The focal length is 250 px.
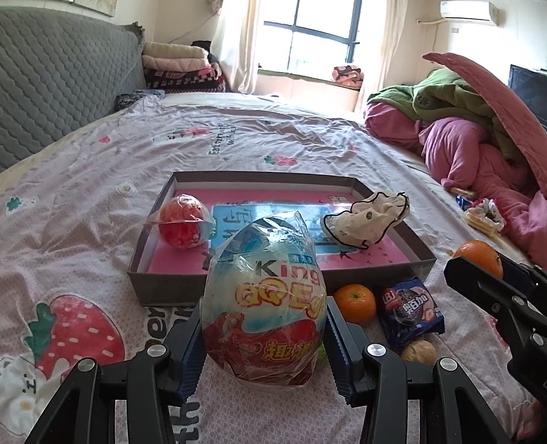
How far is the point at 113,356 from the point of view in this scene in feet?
0.45

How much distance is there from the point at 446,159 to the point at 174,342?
819 millimetres

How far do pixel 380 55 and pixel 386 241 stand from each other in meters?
3.12

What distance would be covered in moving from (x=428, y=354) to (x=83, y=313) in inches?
11.26

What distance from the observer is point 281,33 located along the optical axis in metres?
2.77

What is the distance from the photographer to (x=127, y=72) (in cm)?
110.4

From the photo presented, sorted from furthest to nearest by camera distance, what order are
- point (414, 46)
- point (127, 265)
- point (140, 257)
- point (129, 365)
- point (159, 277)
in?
1. point (414, 46)
2. point (127, 265)
3. point (140, 257)
4. point (159, 277)
5. point (129, 365)

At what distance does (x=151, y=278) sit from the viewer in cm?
17.5

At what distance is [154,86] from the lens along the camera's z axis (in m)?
1.56

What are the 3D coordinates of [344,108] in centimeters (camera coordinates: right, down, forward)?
(90.4, -144.9, 286.2)

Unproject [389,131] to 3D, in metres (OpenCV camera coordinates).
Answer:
(0.475, -0.378, 0.908)

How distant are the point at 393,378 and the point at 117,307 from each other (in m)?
0.20

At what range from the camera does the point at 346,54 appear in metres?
3.00

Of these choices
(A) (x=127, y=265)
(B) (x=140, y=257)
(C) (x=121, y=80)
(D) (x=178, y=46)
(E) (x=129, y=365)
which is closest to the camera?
(E) (x=129, y=365)

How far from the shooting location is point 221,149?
0.54 meters

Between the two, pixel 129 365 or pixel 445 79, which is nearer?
pixel 129 365

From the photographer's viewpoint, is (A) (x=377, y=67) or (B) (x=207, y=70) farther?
(A) (x=377, y=67)

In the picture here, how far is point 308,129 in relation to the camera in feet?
2.54

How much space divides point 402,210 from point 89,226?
37.1 cm

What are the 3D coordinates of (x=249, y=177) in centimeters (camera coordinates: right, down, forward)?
(-3.7, -6.9, 38.8)

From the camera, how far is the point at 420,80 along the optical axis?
2587 mm

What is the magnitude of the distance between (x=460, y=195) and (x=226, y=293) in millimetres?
684

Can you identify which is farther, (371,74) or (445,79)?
(371,74)
